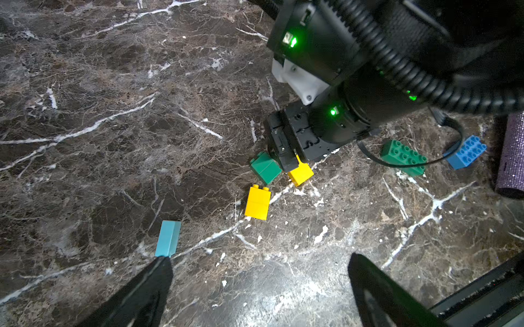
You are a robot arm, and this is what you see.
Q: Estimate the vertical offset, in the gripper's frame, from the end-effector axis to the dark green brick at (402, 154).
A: It's 0.045 m down.
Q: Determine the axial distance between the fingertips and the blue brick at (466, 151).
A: Close to 0.235 m.
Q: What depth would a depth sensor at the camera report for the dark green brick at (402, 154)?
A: Depth: 0.308 m.
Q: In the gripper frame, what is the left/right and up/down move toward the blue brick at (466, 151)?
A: It's 0.375 m to the right and 0.050 m down in the gripper's frame.
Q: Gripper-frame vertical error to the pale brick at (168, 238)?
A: The gripper's vertical error to the pale brick at (168, 238), expressed in its own frame, is 0.094 m down.
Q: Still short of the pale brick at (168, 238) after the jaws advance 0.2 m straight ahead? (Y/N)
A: N.
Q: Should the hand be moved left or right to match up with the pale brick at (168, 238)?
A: From what I can see, left.
